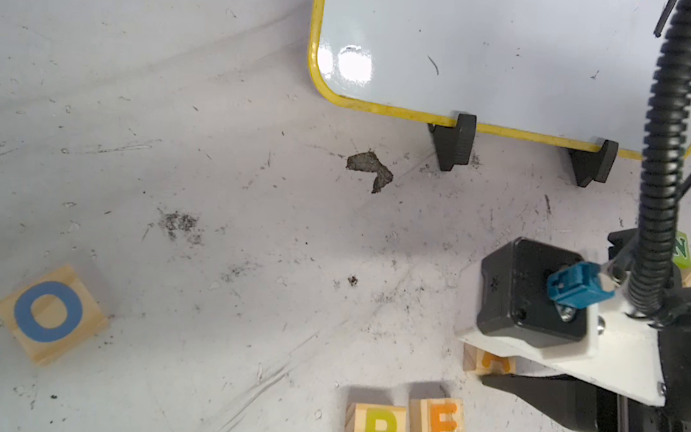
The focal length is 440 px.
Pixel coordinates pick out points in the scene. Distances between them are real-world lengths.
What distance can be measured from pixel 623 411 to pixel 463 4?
23.0cm

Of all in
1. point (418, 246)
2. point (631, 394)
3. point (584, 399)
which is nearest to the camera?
point (631, 394)

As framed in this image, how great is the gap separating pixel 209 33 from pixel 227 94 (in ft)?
0.13

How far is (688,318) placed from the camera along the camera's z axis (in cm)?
16.4

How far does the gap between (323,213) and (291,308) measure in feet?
0.19

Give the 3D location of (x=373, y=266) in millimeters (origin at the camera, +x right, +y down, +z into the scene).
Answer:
(18, 30, 269)

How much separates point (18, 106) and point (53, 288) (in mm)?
93

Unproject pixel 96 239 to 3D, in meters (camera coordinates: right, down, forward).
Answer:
(-0.119, 0.012, 0.223)

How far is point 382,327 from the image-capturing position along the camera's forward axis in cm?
25.7

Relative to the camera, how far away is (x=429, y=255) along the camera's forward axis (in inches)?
11.23

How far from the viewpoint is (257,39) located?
0.29m

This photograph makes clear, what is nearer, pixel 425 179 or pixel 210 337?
pixel 210 337

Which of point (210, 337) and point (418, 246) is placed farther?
point (418, 246)

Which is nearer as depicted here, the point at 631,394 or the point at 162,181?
the point at 631,394

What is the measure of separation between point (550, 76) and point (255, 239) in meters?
0.23

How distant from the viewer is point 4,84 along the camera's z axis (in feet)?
0.77

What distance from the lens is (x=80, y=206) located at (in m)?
0.23

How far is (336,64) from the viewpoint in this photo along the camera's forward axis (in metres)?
0.27

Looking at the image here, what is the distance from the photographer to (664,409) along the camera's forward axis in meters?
0.18

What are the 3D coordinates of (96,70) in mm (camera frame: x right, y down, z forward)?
(-131, -71, 252)

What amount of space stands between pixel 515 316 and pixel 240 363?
142 millimetres

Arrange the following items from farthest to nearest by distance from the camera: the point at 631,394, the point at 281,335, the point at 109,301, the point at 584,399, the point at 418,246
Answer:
the point at 418,246
the point at 281,335
the point at 109,301
the point at 584,399
the point at 631,394

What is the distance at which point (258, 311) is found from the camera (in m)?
0.24
